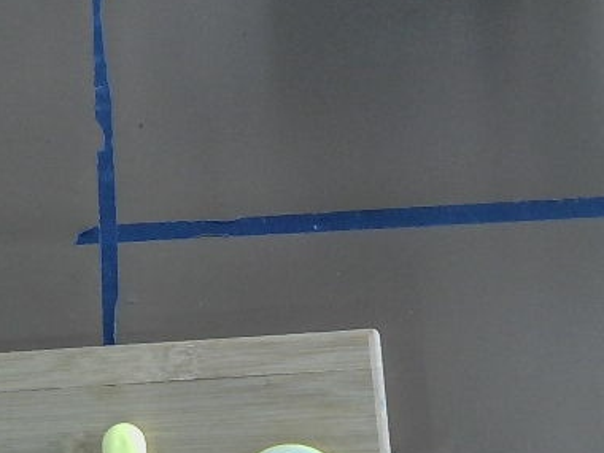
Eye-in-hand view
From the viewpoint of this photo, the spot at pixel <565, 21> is 366 mm away.
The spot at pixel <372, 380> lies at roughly 357 mm from the camera.
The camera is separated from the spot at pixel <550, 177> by 363 mm.
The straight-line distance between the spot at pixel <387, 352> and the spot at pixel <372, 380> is 20 mm.
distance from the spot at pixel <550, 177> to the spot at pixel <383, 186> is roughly 80 mm
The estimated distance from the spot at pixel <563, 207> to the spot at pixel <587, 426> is 106 mm.
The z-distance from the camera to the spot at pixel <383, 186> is 375 mm.
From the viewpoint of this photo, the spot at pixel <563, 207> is 362 mm away.
